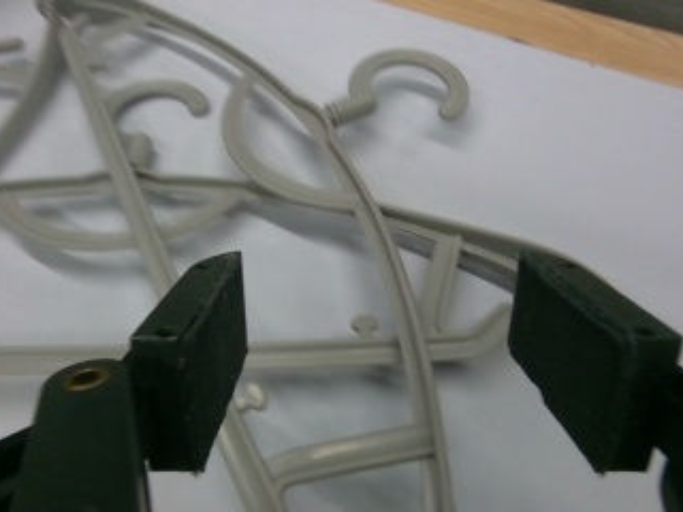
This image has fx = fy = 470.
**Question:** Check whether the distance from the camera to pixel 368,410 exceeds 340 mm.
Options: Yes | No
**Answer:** No

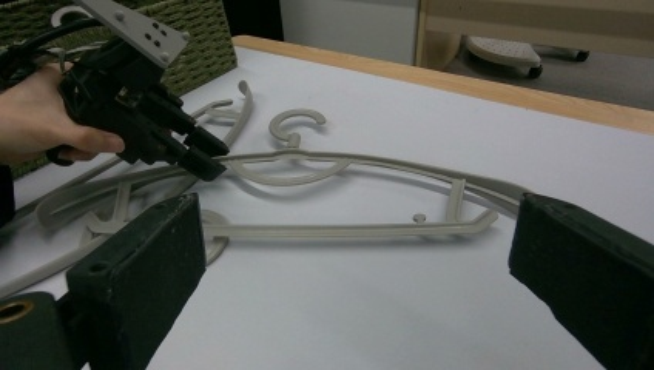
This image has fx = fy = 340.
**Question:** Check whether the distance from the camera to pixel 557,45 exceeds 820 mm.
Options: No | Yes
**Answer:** Yes

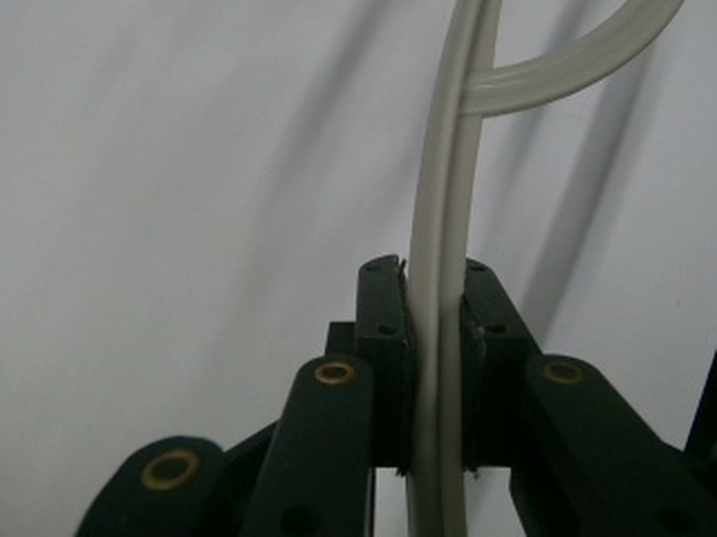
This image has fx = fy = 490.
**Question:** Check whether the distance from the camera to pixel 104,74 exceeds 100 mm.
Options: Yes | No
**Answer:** Yes

